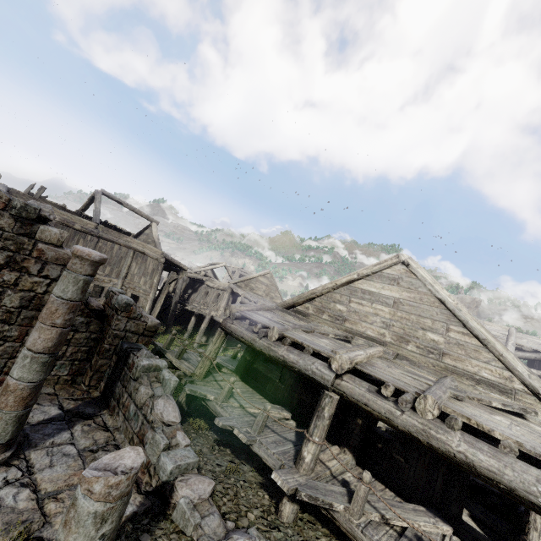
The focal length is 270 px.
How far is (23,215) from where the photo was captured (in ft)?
20.2

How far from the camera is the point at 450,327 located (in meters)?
7.38

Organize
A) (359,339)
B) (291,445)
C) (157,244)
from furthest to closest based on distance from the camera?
(157,244) → (359,339) → (291,445)

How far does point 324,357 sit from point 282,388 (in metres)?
1.86

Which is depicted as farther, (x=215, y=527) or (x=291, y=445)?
(x=291, y=445)

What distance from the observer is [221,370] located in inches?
430

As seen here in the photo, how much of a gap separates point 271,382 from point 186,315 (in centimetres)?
2089

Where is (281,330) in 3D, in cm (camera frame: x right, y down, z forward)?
(31, 178, 795)

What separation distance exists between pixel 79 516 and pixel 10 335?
238 inches

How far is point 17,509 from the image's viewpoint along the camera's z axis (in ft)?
13.6

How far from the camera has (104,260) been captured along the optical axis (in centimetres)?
528

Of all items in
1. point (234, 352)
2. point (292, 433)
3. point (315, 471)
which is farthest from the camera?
point (234, 352)

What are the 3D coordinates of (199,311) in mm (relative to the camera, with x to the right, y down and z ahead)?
(-6036, 3465, 22859)

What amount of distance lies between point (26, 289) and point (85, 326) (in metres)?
1.75

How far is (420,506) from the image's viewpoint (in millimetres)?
5977

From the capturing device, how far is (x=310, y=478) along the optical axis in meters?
5.80

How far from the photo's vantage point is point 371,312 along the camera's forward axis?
8891 millimetres

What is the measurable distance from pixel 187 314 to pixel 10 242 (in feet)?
76.5

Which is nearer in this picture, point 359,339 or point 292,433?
point 292,433

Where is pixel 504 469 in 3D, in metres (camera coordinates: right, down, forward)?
(3.73, 3.18, 4.32)

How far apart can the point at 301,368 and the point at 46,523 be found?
521cm

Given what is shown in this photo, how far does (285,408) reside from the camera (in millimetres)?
8672

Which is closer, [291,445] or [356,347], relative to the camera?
[291,445]
